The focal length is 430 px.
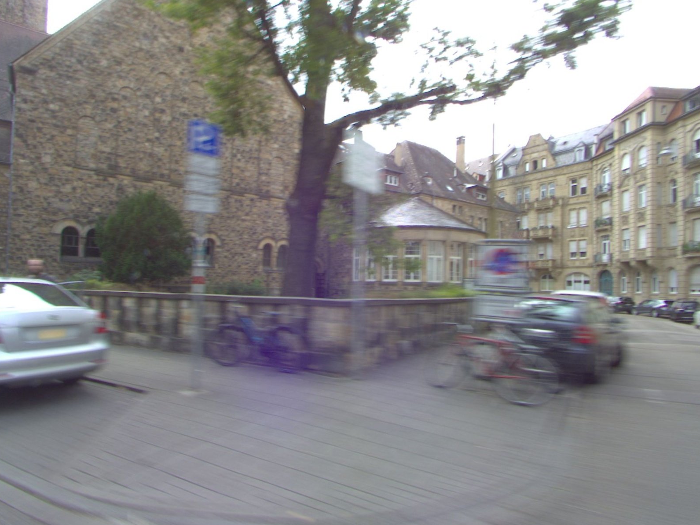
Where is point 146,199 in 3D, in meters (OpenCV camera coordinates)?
(-9.89, -2.96, 20.67)

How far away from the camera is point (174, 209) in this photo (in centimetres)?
2148

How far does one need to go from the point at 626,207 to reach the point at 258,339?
1868 inches

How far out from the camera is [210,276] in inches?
959

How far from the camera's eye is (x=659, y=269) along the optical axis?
4020 centimetres

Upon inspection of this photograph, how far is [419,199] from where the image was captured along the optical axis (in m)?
31.9

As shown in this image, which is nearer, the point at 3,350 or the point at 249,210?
the point at 3,350

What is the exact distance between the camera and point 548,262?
5338 centimetres

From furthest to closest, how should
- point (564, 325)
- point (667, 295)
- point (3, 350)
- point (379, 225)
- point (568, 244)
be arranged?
point (568, 244)
point (667, 295)
point (379, 225)
point (564, 325)
point (3, 350)

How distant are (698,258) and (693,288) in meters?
2.76

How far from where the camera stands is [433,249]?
27910 mm

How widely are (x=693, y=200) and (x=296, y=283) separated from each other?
130 feet

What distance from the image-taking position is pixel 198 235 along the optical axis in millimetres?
24134

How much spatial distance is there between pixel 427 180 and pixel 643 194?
21715 mm

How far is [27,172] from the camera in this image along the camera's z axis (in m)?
19.4

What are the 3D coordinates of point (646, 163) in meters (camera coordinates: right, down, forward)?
(28.54, -9.12, 43.06)

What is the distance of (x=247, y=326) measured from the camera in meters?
6.81

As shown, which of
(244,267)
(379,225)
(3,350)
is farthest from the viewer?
(244,267)

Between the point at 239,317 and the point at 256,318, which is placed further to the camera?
the point at 256,318

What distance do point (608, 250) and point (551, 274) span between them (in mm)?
7254

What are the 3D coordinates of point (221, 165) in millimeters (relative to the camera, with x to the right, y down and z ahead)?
(-1718, -1236, 5688)

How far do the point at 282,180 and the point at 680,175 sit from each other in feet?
115

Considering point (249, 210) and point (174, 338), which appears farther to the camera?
point (249, 210)
